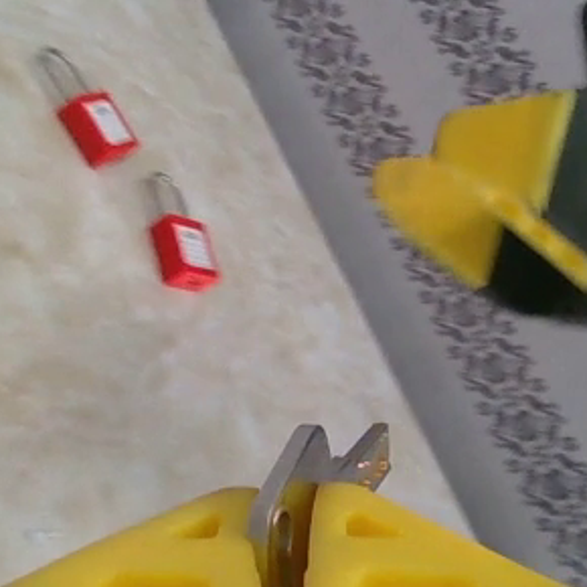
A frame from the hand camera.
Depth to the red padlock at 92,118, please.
Depth: 20.3 in.
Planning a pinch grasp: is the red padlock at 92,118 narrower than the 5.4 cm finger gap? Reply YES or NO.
YES
